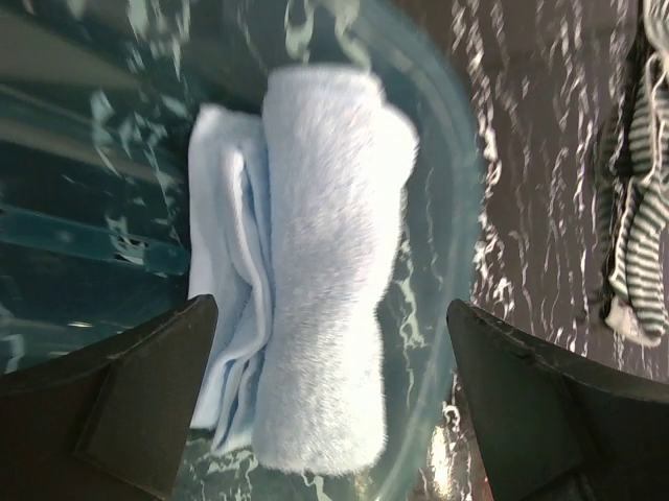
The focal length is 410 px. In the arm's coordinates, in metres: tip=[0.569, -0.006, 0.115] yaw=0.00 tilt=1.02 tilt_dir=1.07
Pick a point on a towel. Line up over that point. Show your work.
Towel: at (340, 145)
Spot straight below the gripper: (278, 296)
Gap right in the picture ~ 0.020 m
Gap up in the picture ~ 0.066 m
Picture right, in the arm's axes = (cos(yaw), sin(yaw)) = (cos(0.00), sin(0.00)) = (1.000, 0.000)
Picture up, in the arm's axes = (-sin(yaw), cos(yaw)) = (0.000, 1.000)
Move = gap right * picture right + gap up * picture up = 0.020 * (1.000, 0.000) + 0.066 * (0.000, 1.000) = (0.020, 0.066) m
Goal = tip + move = (0.569, -0.006) + (0.020, 0.066) = (0.589, 0.060) m
Length of the move = sqrt(0.020**2 + 0.066**2) = 0.069 m
Lined up to begin with (within 0.02 m)? 0.069 >= 0.02, so no
